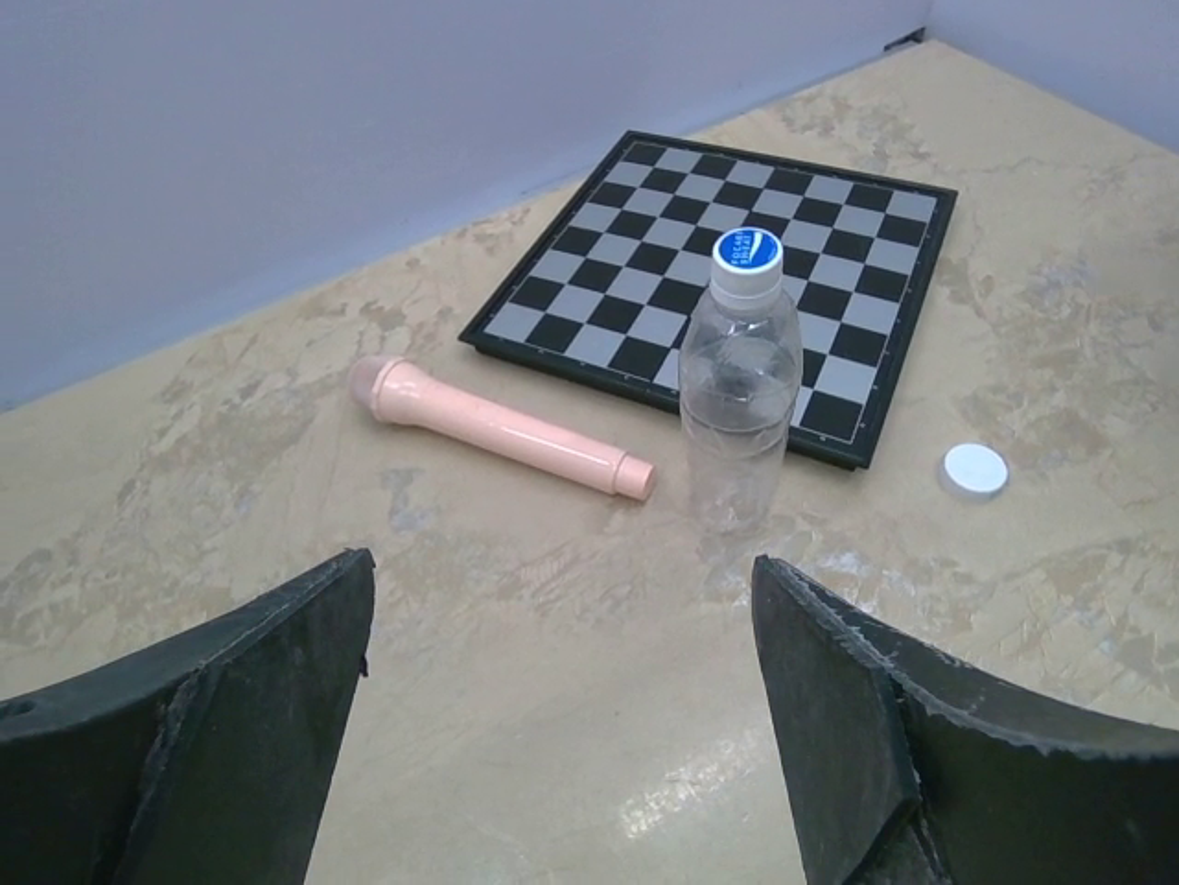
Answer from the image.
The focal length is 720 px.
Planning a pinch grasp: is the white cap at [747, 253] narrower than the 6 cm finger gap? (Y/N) Y
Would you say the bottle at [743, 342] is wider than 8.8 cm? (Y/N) N
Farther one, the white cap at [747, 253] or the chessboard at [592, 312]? the chessboard
